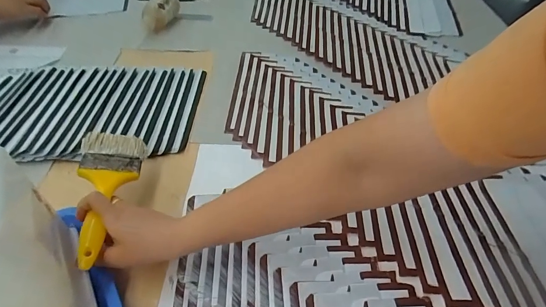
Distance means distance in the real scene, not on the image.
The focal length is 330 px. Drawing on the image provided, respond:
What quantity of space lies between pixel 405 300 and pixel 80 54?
95.5cm

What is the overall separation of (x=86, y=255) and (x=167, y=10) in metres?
0.648

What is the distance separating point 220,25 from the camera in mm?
793

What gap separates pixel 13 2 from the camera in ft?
2.497

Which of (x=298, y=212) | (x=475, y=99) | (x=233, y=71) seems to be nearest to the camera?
(x=475, y=99)

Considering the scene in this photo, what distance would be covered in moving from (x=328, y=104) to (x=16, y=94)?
1.902 feet

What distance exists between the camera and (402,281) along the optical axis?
0.383m

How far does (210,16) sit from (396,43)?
1.538 ft

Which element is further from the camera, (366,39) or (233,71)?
(366,39)

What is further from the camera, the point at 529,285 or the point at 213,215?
the point at 529,285

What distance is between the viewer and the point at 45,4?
79.0cm

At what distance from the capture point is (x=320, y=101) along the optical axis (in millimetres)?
602

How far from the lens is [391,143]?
0.292m

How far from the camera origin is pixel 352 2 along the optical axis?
0.873 meters

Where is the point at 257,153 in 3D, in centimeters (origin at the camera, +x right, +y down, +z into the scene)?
(-2.5, 0.0, 52.7)

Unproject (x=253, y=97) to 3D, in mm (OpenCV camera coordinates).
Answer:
(-36, -104, 616)

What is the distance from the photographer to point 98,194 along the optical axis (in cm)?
37.1

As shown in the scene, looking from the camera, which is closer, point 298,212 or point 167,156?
point 298,212

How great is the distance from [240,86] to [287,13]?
356 mm

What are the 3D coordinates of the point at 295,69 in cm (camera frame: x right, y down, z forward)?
(4.6, -17.3, 68.5)

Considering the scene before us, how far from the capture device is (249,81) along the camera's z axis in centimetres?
65.3

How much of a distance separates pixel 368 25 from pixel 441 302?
0.633 m

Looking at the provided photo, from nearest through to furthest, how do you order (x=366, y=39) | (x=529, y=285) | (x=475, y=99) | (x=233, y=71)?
(x=475, y=99) < (x=529, y=285) < (x=233, y=71) < (x=366, y=39)
